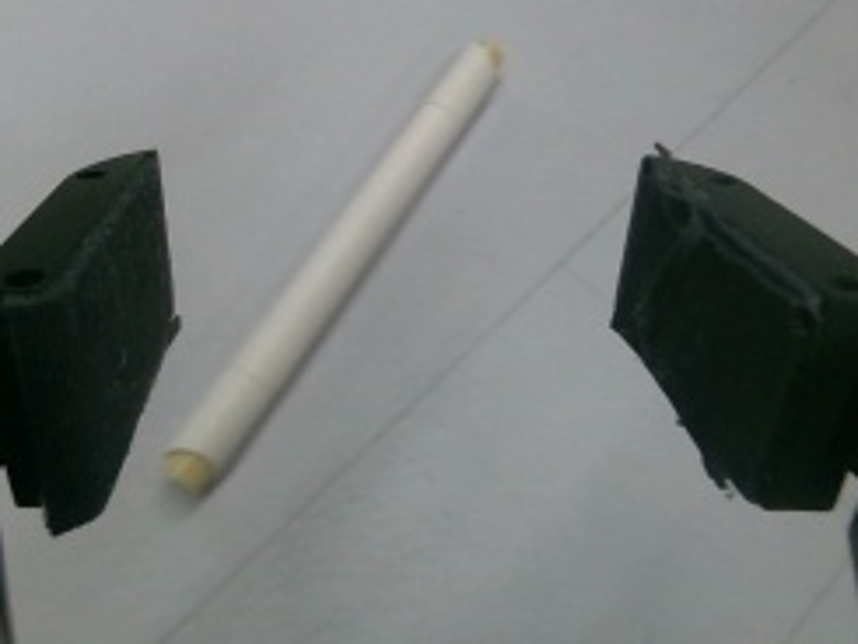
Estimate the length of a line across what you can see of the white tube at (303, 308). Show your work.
True size ≈ 14.4 cm
Edges: (178, 485), (492, 46)
Size in the image = √((492 − 178)² + (485 − 46)²) = 540 px
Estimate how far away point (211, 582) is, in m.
0.17
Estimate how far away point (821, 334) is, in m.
0.07
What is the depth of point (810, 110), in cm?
21.7
